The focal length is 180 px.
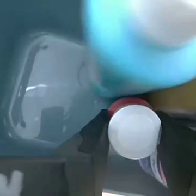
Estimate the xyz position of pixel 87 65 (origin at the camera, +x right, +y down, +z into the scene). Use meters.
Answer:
(-0.010, -0.034, 0.184)

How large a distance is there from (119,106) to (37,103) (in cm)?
11.8

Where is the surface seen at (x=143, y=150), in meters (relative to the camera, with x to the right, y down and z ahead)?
(0.022, 0.026, 0.084)

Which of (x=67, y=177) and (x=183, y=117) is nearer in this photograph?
(x=67, y=177)

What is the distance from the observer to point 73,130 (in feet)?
0.619

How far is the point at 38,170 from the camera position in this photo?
0.036 m

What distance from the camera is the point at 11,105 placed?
18.6 centimetres

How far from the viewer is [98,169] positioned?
71 mm

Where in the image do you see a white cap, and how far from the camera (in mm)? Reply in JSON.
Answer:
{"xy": [133, 130], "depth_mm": 85}

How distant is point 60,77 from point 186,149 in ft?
0.493

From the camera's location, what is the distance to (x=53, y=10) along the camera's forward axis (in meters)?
0.157

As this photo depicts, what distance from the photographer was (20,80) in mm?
186

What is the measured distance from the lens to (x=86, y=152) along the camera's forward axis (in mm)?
61

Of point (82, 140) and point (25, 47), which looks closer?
point (82, 140)

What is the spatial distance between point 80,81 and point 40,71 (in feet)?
0.134

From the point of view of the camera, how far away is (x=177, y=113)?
9.7cm

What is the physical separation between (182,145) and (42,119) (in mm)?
152

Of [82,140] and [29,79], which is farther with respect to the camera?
[29,79]

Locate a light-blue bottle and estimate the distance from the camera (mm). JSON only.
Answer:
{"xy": [158, 49], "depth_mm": 53}
